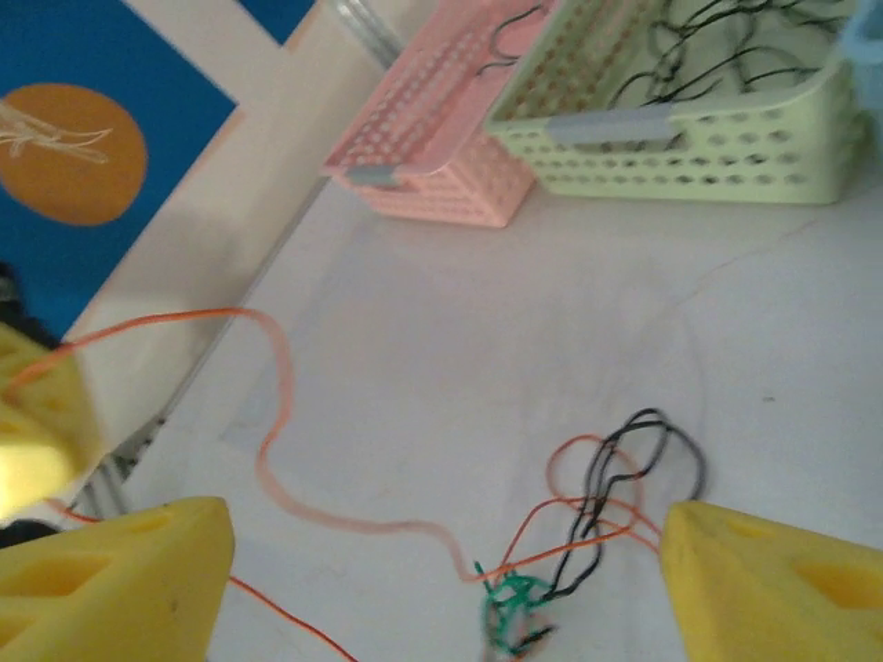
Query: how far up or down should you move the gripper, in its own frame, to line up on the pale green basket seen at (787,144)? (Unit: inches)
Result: 1.5 in up
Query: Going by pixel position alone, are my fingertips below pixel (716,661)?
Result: no
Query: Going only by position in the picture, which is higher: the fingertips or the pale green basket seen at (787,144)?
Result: the pale green basket seen at (787,144)
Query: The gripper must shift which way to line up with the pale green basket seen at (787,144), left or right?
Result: right
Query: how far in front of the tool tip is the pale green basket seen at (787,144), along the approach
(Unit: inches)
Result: 7.6 in
